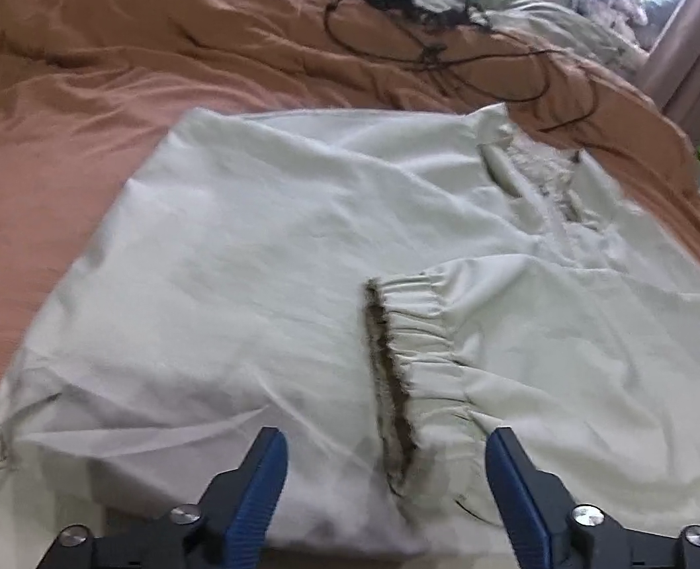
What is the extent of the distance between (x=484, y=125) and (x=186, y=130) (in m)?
0.27

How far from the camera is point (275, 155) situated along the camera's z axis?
274mm

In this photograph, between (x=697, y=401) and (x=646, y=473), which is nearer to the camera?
(x=646, y=473)

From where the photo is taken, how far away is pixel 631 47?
1032 mm

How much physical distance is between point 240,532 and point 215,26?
0.50 metres

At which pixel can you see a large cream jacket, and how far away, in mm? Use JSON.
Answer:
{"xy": [261, 280], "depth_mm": 205}

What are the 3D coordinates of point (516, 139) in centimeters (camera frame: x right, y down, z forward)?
(17.5, -16.0, 39.4)

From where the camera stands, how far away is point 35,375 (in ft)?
0.42

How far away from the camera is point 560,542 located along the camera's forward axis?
60mm

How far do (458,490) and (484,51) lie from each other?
1.678 ft

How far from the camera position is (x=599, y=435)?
0.17m

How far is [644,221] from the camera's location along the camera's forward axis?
360 mm

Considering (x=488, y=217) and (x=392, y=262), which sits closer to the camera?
(x=392, y=262)

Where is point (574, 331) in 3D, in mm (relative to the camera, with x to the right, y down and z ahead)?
(138, 27, 222)

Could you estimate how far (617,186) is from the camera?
0.37 meters

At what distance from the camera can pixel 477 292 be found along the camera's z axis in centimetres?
22.5

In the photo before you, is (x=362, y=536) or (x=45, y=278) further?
(x=45, y=278)

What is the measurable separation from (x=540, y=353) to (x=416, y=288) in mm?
79
